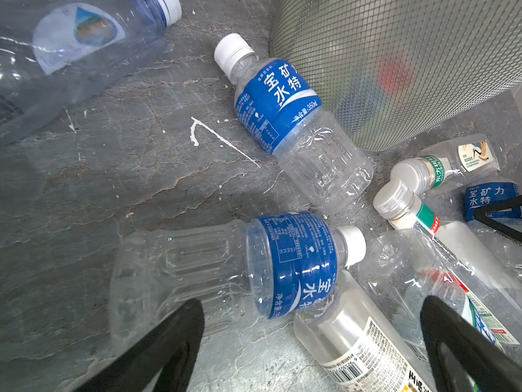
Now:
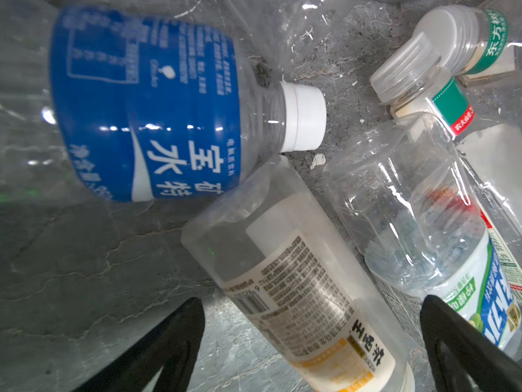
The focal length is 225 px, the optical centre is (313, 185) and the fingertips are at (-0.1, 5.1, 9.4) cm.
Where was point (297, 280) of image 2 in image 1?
[376, 349]
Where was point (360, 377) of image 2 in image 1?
out of view
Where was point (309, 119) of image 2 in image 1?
[357, 247]
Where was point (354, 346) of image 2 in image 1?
[412, 389]
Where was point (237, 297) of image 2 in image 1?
[341, 369]
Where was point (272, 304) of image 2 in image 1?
[364, 368]
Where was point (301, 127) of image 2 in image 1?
[354, 252]
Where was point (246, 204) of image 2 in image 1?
[337, 306]
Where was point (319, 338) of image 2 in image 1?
[392, 388]
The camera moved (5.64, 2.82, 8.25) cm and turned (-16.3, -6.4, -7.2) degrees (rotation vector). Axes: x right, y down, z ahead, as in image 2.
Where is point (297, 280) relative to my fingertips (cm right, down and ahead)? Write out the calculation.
Same point in image 1: (376, 349)
Lens distortion: small
Corrected for the turn = (376, 349) rotated by (16.3, 6.4, 7.2) degrees = (377, 276)
Parallax in x = 377 - 297 = 80 px
Pixels from centre = 377 - 313 = 64 px
Depth = (focal length * move right - pixels from centre * move ahead) / parallax = (225 * 5.64 - 64 * 8.25) / 80 = (1269 - 528) / 80 = 741 / 80 = 9.3 cm
Right of the camera ≈ -0.7 cm
Down from the camera ≈ 3.7 cm
From the fingertips = (right, down, depth) - fingertips = (-0.7, 3.7, 9.3) - (-0.1, 5.1, 9.4) = (-0.6, -1.4, -0.1) cm
Is that point where the fingertips would close? maybe
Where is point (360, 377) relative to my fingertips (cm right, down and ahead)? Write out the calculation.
Same point in image 1: out of view, so can't triangulate
Depth by eye ≈ 10.1 cm
Right of the camera ≈ 2.1 cm
Down from the camera ≈ 8.1 cm
From the fingertips = (right, down, depth) - fingertips = (2.1, 8.1, 10.1) - (-0.1, 5.1, 9.4) = (2.2, 3.0, 0.7) cm
Is that point where the fingertips would close? no
